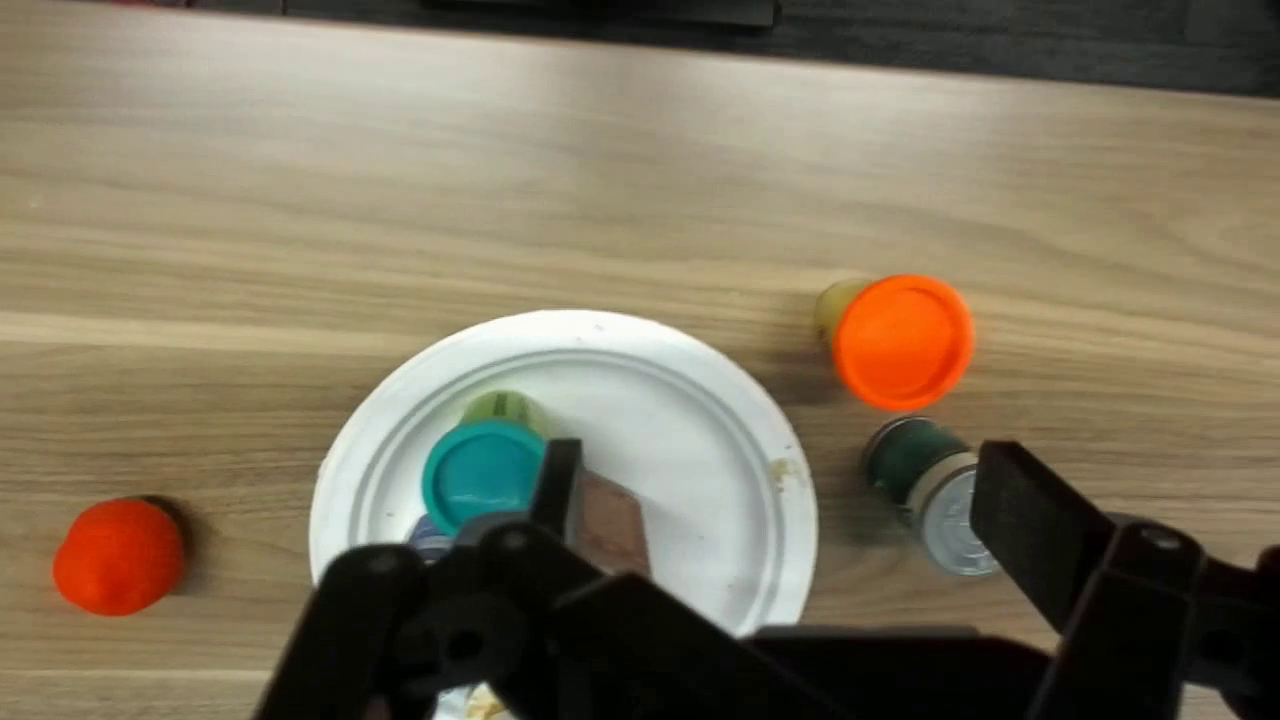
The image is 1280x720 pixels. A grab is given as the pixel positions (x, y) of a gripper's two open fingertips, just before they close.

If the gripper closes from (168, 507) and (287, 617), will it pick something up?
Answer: No

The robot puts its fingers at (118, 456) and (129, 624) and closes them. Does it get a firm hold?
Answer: Yes

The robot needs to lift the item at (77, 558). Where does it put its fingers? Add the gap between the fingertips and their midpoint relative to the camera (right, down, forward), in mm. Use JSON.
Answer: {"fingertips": [[76, 484], [199, 599]], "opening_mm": 68, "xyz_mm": [-210, 75, 305]}

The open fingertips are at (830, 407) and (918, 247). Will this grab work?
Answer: Yes

